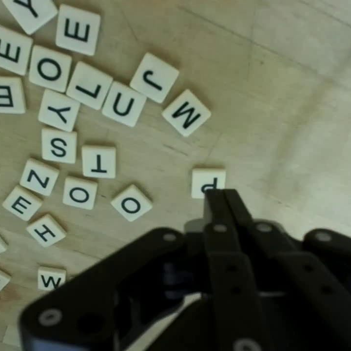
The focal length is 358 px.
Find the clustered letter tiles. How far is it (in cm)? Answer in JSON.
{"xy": [59, 146], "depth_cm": 19.6}
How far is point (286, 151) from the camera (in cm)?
19.5
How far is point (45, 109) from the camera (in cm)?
18.5
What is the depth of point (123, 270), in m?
0.102
